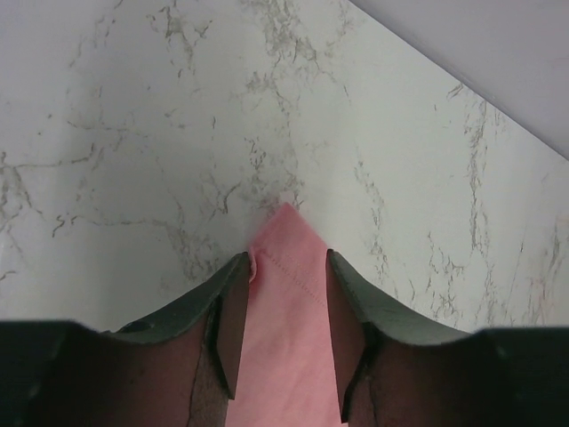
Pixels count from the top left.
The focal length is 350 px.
In terms of distance to the camera, which is greater: the spot at <510, 162> or the spot at <228, 306>?
the spot at <510, 162>
Which is closer to the camera if you compare the spot at <426, 115> and the spot at <163, 116>?
the spot at <163, 116>
Estimate how far from the lens the spot at <28, 118> is. Give it in inches.
approximately 4.2 inches
Tell me the distance between the spot at <163, 116> and the spot at <82, 153>. Give it in inches.
approximately 1.2 inches
How long would a straight line from the spot at <228, 306> to the spot at <510, 162> be in inches?
approximately 10.3 inches
depth from camera for the spot at <266, 409>
Give it in inches.
approximately 6.7 inches
Please report the distance between the lens and the spot at <82, 153>. Give it in inches.
approximately 4.6 inches
